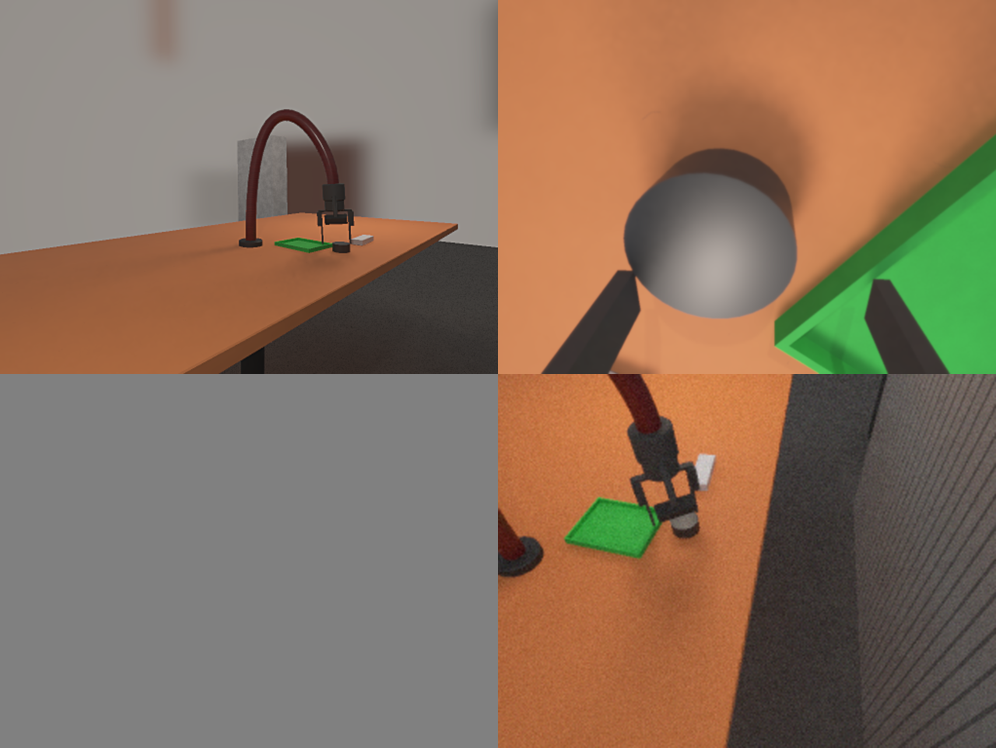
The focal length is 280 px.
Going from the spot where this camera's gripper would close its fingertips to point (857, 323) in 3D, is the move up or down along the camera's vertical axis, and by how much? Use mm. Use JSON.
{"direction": "down", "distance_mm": 25}

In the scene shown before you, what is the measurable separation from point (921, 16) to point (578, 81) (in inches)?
4.49

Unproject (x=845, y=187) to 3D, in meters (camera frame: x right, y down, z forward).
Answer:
(0.039, 0.000, 0.105)

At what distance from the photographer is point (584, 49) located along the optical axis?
0.095 meters

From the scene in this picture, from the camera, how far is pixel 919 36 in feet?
0.275

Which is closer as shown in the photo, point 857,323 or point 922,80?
point 922,80

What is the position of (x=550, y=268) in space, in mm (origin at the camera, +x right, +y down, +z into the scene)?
(-93, 39, 135)

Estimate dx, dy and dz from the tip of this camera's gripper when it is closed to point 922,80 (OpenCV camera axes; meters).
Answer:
(0.055, -0.074, -0.013)

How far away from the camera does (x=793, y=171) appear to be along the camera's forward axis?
10.5cm

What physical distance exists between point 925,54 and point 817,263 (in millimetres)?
87

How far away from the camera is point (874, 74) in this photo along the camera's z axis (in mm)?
89

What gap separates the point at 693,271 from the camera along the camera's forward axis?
0.094 m

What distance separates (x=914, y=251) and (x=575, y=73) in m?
0.144

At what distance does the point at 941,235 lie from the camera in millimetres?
106

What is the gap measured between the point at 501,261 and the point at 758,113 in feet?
0.461

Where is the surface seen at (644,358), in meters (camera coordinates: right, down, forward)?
(-0.056, 0.095, 0.155)

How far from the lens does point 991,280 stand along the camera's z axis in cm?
11.2

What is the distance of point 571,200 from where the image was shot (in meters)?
0.119

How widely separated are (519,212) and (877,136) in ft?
0.494

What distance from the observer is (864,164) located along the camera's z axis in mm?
101
